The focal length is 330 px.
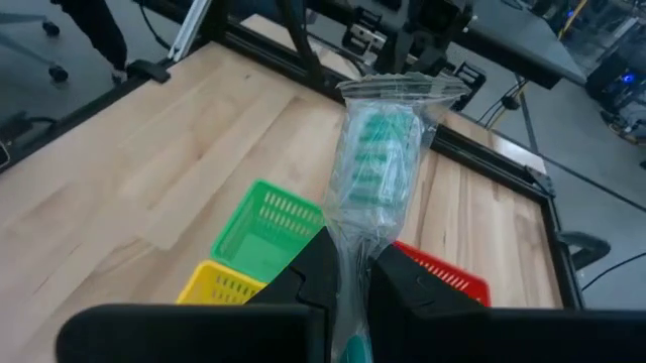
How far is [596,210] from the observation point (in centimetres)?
245.4

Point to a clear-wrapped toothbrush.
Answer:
[375,151]

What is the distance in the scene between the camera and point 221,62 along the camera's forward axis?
0.599m

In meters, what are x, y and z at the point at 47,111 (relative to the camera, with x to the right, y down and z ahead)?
(-0.335, -0.091, 0.400)

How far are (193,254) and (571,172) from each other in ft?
10.621

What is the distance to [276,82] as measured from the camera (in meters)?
0.613

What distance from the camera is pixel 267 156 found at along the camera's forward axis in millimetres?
486

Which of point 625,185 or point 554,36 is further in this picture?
point 625,185

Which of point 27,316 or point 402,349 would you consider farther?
point 27,316

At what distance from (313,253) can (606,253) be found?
2.208 ft

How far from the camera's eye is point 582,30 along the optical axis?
448.2 centimetres

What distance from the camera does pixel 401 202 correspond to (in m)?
0.097

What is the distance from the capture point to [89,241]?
330mm

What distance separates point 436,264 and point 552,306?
0.783 ft

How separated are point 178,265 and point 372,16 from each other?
1.224 feet

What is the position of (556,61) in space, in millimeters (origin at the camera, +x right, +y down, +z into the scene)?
(595, -312, 813)

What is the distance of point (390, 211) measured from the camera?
0.095 metres
